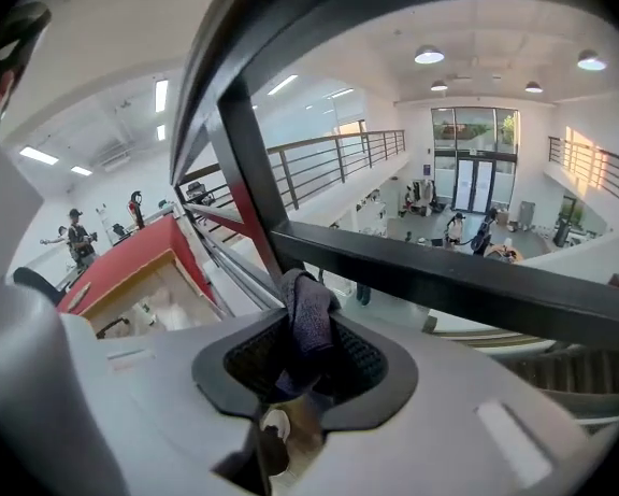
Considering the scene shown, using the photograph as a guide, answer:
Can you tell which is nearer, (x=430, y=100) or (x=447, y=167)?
(x=430, y=100)

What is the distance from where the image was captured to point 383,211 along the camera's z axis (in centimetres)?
450.8

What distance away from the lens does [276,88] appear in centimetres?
321.9

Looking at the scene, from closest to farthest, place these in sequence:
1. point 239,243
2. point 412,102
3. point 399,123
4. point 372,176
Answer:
point 239,243 < point 372,176 < point 412,102 < point 399,123

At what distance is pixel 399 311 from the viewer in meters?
3.349

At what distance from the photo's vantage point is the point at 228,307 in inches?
41.02

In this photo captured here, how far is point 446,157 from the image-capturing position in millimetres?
4612

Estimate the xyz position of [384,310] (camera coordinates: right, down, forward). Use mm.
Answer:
(1716, 1462, 3491)

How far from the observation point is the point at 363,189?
297.6 centimetres

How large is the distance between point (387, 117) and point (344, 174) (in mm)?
3542

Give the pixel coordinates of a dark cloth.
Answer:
[310, 310]

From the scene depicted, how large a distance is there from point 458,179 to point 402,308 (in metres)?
5.695

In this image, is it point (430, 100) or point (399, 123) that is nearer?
point (430, 100)

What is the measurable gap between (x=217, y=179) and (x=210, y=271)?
19.953ft

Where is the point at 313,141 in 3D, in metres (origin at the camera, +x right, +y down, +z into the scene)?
(0.053, -1.492, 2.016)

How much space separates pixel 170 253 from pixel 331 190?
2.535 metres

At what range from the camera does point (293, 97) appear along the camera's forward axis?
162.75 inches

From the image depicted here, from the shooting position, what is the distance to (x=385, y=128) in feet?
13.027
